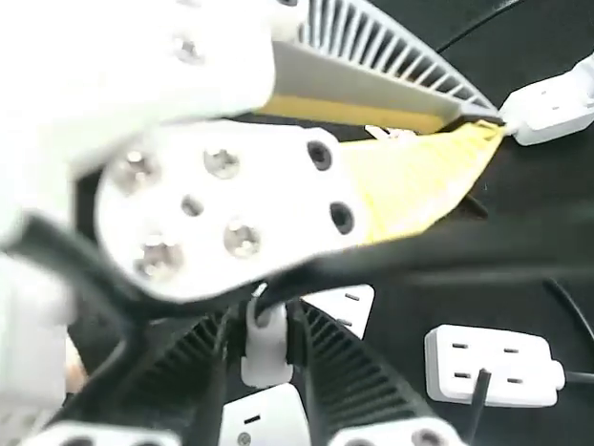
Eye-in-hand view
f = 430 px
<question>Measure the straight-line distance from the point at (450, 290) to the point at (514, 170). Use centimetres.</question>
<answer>8.0 cm</answer>
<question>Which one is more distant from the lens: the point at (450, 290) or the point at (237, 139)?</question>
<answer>The point at (450, 290).</answer>
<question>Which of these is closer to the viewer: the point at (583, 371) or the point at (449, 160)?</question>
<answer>Closer: the point at (449, 160)</answer>
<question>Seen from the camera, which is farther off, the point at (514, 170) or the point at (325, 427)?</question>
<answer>The point at (514, 170) lies farther out.</answer>
